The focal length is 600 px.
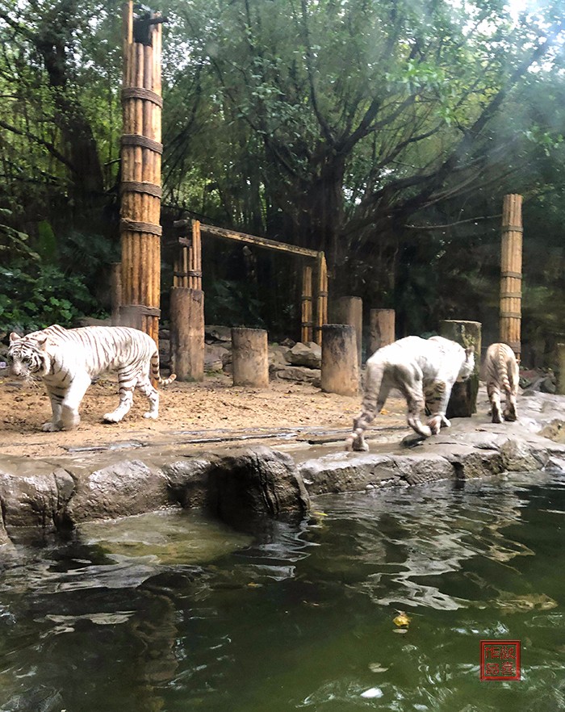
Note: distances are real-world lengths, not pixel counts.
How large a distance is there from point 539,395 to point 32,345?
21.8 feet

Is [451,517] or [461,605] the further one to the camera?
[451,517]

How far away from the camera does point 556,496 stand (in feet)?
14.6

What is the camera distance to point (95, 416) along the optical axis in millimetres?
5855

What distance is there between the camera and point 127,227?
678 cm

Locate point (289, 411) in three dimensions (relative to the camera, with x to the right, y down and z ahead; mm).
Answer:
(76, 615, 6656)

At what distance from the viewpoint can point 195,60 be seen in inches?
491

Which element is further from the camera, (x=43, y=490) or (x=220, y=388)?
(x=220, y=388)

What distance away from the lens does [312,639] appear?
2.20 m

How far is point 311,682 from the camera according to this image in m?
1.93

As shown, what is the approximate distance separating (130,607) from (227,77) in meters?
11.7

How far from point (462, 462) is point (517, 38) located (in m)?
8.57

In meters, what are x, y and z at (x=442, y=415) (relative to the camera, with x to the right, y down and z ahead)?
(1.47, 0.55, 5.50)

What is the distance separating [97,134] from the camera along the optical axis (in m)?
13.9

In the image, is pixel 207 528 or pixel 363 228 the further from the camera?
pixel 363 228

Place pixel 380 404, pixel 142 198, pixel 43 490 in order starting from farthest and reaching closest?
pixel 142 198
pixel 380 404
pixel 43 490

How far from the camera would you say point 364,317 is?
15.4 meters

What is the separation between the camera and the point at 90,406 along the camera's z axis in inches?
249

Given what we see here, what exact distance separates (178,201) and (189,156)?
152 centimetres

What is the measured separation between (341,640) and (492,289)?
13780 mm

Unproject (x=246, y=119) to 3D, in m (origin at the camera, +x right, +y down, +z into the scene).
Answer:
(-0.69, -4.53, 11.43)

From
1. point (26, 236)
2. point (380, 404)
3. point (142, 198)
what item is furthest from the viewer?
point (26, 236)

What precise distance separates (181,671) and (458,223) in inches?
520
